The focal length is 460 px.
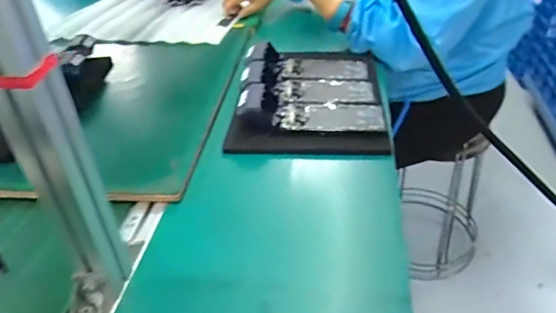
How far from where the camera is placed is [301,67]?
33.51 inches

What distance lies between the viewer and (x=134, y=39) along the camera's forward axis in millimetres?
1032

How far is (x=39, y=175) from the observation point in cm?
38.8

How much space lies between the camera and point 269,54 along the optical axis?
34.00 inches

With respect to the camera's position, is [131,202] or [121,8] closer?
[131,202]

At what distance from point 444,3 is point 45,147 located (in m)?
0.80

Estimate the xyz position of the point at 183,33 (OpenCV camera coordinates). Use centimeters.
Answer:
(-21.0, -27.4, 102.9)

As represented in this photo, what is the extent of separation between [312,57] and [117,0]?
62.4cm

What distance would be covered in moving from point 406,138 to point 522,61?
4.356 ft

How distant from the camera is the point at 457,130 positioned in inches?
46.66

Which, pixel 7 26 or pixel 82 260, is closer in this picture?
pixel 7 26

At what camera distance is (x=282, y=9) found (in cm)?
110.4

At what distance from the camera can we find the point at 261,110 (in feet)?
2.21

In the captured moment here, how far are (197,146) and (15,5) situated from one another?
1.226 feet

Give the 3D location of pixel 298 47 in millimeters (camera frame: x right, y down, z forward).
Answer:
(48, -260, 1103)

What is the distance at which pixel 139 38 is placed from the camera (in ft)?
3.39

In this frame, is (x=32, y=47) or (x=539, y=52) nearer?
(x=32, y=47)

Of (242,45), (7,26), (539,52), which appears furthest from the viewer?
(539,52)

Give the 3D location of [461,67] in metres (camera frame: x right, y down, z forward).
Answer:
(0.419, -0.203, 1.053)

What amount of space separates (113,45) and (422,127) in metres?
0.84

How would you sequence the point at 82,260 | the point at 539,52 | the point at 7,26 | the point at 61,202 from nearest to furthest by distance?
1. the point at 7,26
2. the point at 61,202
3. the point at 82,260
4. the point at 539,52

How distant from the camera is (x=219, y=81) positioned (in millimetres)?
846

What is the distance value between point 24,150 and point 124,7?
892 mm
